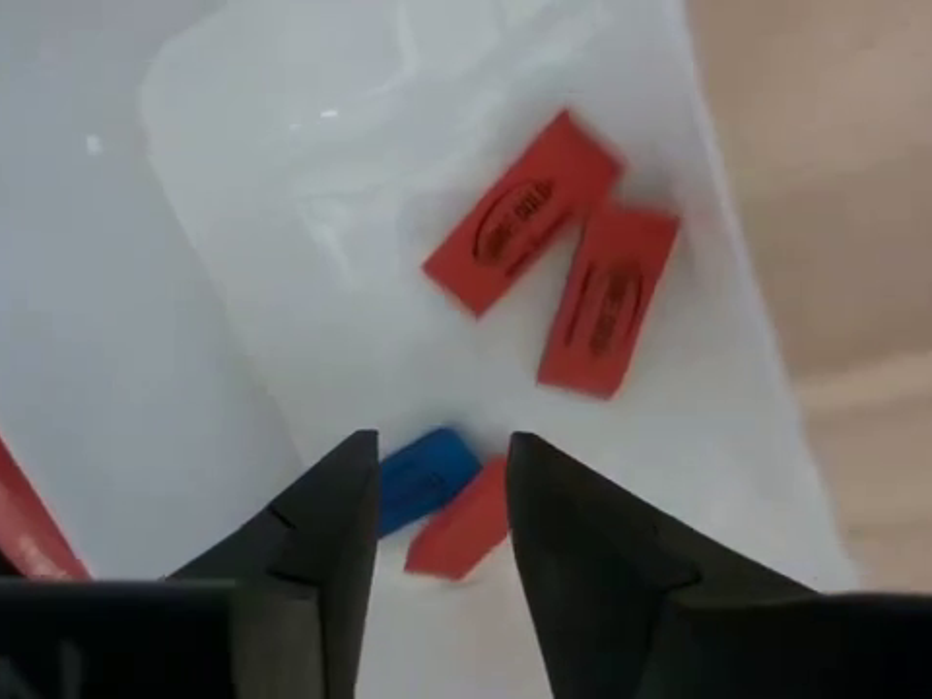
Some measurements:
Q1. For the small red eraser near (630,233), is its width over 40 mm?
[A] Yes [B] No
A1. [B] No

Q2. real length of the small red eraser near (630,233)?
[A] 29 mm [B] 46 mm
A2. [B] 46 mm

